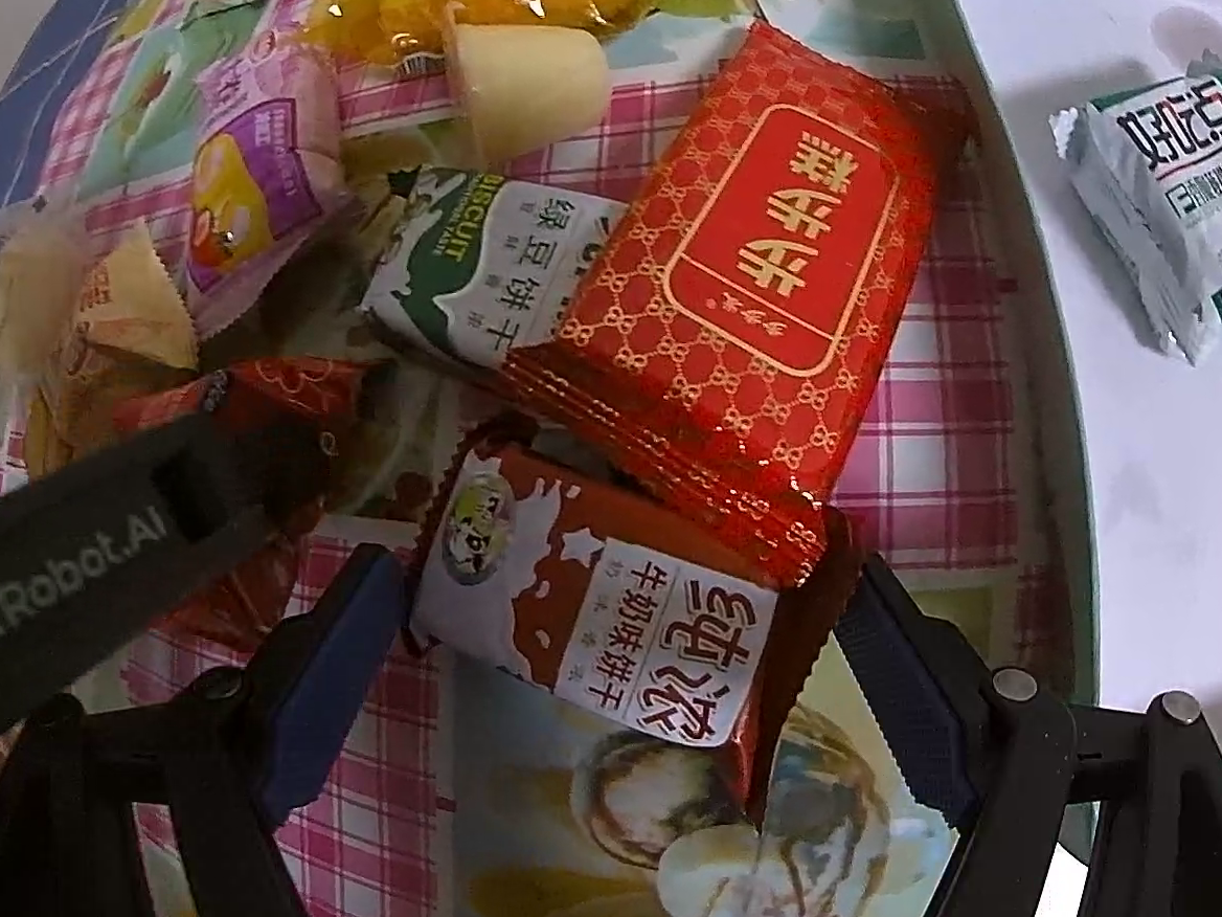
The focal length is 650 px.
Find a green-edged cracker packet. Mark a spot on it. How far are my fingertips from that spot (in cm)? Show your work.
Where the fingertips would meet: pixel (614, 550), depth ≈ 12.9 cm
Green-edged cracker packet: pixel (484, 264), depth ≈ 12.1 cm
Ahead = object depth − fingertip depth = 12.1 − 12.9 = -0.8 cm
Right of the fingertips ≈ -2.5 cm
Down from the fingertips ≈ -5.7 cm
Straight-line distance = √(ahead² + right² + down²) = √((-0.8)² + (-2.5)² + (-5.7)²) = 6.3 cm
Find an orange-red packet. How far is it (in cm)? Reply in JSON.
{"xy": [717, 349], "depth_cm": 10.1}
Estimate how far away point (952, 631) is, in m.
0.078
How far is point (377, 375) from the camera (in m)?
0.149
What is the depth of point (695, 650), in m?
0.095
